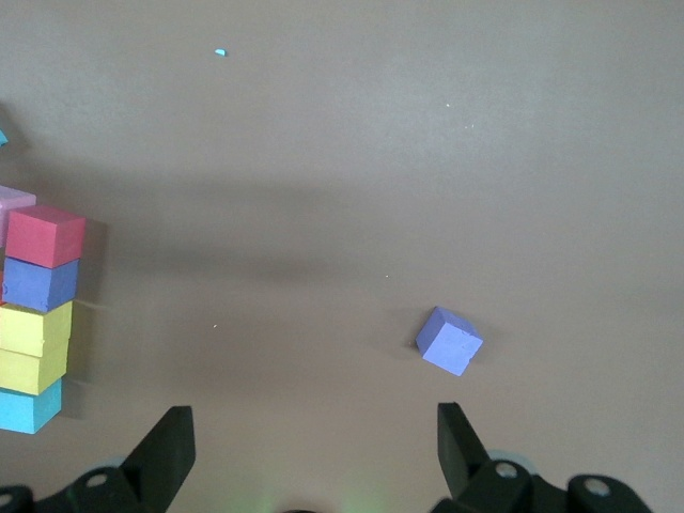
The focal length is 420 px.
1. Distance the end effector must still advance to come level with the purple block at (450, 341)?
0.363 metres
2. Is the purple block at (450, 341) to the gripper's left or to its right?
right
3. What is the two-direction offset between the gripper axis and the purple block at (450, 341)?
right by 0.152 metres / down by 0.091 metres
